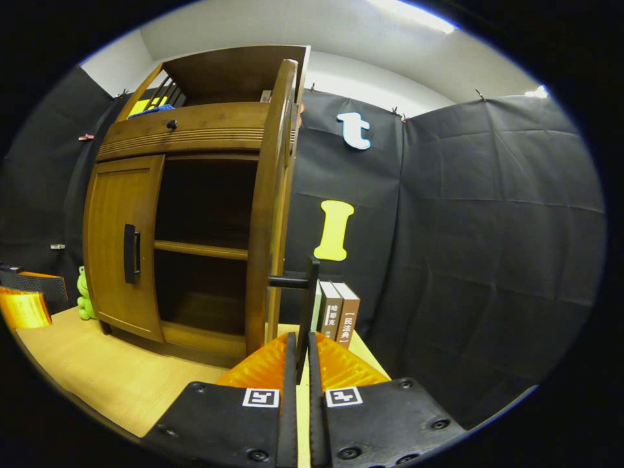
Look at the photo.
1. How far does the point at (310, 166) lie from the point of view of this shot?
Roughly 96.5 centimeters
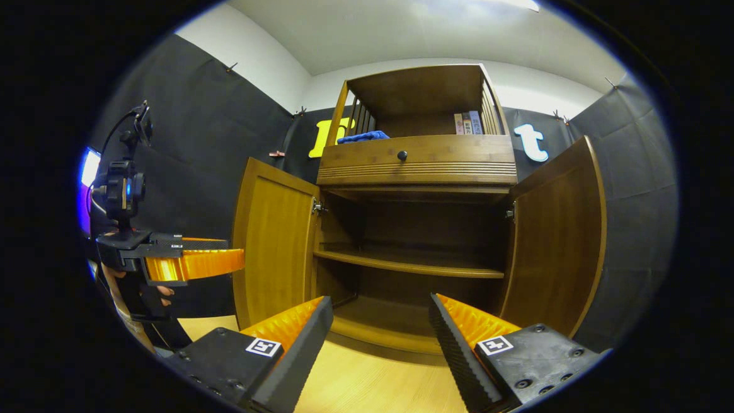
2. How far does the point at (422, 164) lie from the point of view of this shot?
Roughly 49.2 centimeters
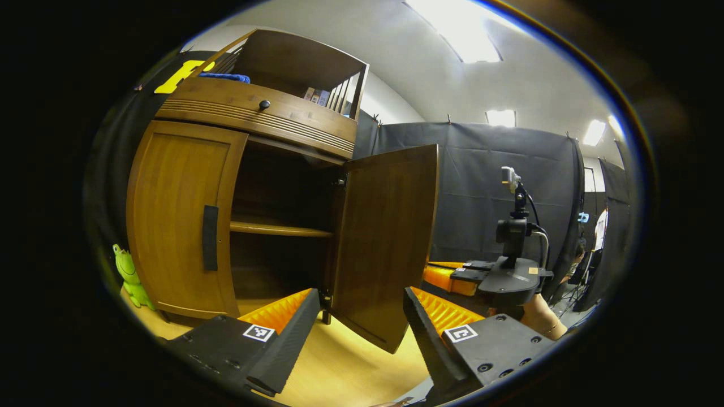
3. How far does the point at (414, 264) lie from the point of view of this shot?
Roughly 28.3 centimeters
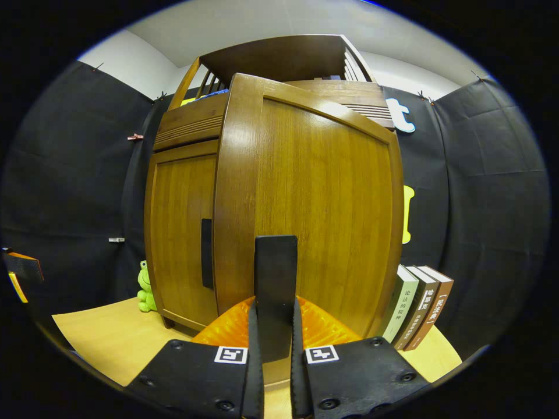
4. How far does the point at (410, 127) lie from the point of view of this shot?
Roughly 73.6 centimeters
